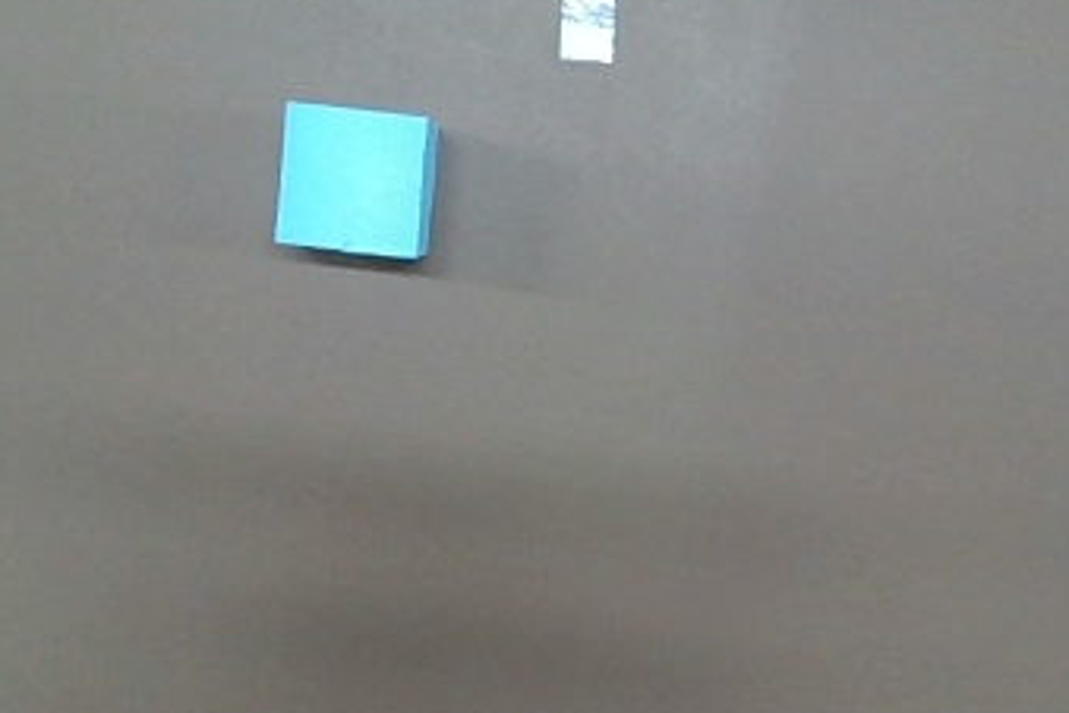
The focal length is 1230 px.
The blue block at pixel [354, 184] is roughly 6.9 cm across.
